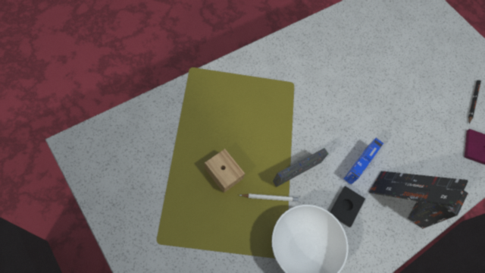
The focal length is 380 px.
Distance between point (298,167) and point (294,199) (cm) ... 7.4 cm
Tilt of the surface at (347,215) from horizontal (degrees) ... 0 deg
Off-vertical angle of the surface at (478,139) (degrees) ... 90 deg
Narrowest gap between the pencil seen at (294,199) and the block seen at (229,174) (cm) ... 2.5 cm
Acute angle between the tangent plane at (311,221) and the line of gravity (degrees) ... 44 deg
